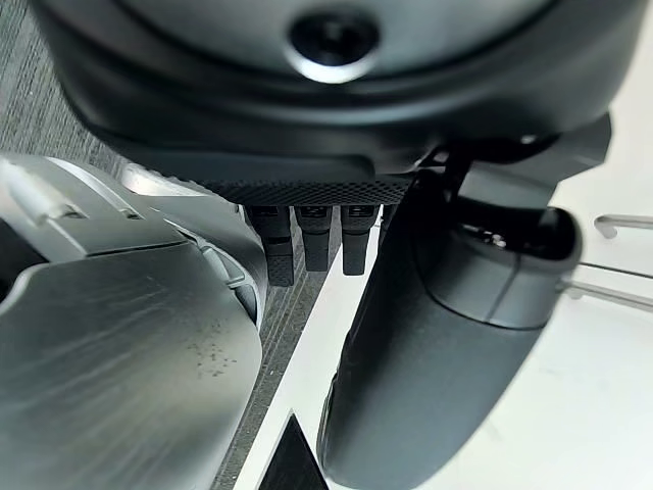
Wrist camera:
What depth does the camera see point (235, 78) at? Approximately 4.6 cm
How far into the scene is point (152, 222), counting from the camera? Approximately 10.3 cm
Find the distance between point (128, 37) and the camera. Approximately 4.1 cm
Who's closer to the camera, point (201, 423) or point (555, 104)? Point (555, 104)
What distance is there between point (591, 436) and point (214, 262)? Approximately 27.9 cm
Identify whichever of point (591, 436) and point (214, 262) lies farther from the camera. Point (591, 436)
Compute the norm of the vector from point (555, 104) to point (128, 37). Approximately 6.2 cm
